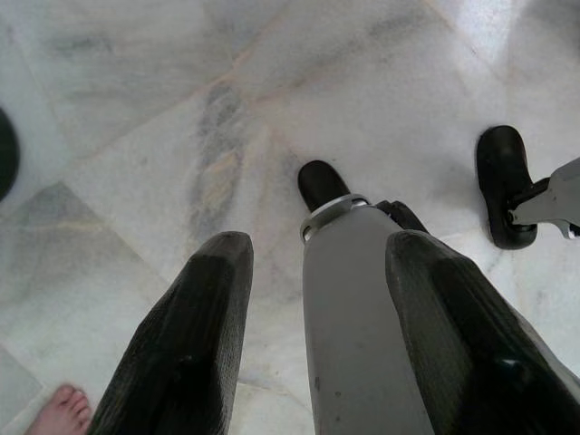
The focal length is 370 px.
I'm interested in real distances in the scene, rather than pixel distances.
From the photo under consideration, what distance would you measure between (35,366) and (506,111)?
957 millimetres

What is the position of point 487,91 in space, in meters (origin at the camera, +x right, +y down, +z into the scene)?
(0.308, -0.195, 0.581)

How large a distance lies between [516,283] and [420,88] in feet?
1.197

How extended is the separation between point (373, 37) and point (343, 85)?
8.8 centimetres

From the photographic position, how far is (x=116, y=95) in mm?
619

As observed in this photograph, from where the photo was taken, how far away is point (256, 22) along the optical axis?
59.3 cm

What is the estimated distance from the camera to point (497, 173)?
0.566 metres

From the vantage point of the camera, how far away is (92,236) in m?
0.654

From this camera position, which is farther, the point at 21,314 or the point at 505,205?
the point at 21,314

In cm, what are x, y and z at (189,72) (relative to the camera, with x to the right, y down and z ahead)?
(-17.0, -23.5, 60.7)

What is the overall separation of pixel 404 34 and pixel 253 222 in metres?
0.388

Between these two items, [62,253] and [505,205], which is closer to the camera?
[505,205]

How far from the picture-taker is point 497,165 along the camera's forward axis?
0.564 meters

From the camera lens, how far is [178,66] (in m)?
0.608

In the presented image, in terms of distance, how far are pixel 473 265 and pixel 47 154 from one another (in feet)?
2.422

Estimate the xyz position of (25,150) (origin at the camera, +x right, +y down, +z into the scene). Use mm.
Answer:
(-465, -111, 640)

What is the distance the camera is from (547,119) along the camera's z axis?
1.905ft

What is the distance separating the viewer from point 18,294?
683 mm

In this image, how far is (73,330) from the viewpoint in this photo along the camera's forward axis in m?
0.685

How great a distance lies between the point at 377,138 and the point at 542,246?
330 millimetres
